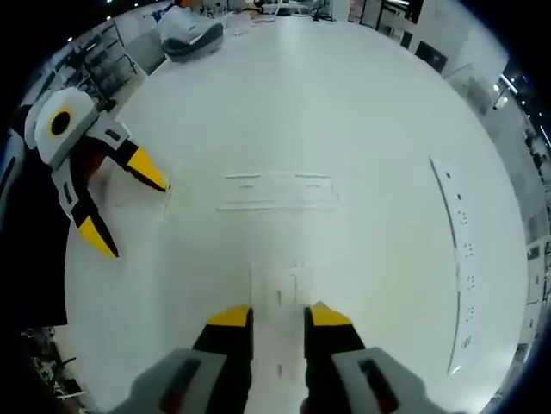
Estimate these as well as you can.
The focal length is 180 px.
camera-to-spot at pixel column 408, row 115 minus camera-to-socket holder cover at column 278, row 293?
~7.5 centimeters.
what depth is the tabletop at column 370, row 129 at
~18.1 centimeters.
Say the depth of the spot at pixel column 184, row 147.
~17.2 centimeters.
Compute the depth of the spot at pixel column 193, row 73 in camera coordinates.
~24.3 centimeters.
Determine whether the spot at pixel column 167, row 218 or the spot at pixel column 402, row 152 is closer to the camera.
The spot at pixel column 167, row 218.
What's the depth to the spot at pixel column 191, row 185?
~15.5 centimeters.
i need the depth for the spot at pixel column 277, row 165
~16.1 centimeters.
